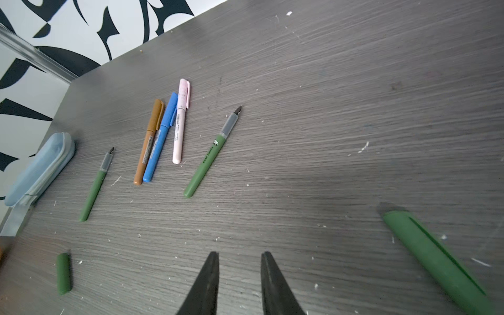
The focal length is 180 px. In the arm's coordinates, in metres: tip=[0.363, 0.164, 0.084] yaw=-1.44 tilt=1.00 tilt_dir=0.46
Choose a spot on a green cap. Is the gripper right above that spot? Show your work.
Green cap: at (434, 259)
Going straight down, the gripper lands at: (280, 257)
Gap right in the image ≈ 0.097 m
Gap up in the image ≈ -0.001 m
Image right, in the arm's axes = (cos(yaw), sin(yaw)) = (cos(-1.44), sin(-1.44)) = (0.130, -0.991)
Image up, in the arm's axes = (-sin(yaw), cos(yaw)) = (0.991, 0.130)
Move = gap right · image right + gap up · image up = 0.097 · (0.130, -0.991) + (-0.001) · (0.991, 0.130) = (0.012, -0.096) m
Goal = tip + move = (0.363, 0.164) + (0.012, -0.096) = (0.375, 0.068) m
Length of the move = √(0.012² + (-0.096)²) = 0.097 m
Lined up (within 0.02 m)? 0.097 ≥ 0.02, so no
